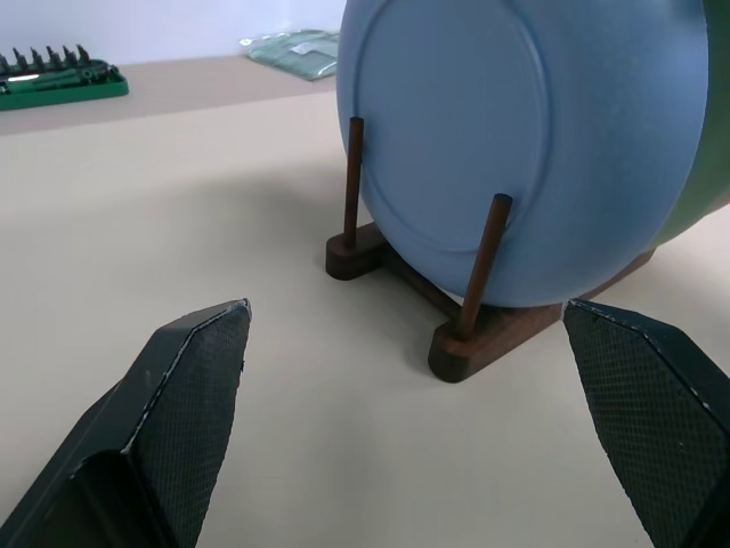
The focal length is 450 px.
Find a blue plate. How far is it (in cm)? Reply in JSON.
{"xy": [564, 105], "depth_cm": 14.0}
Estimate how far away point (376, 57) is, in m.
0.202
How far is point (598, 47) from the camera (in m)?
0.130
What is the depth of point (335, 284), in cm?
26.2
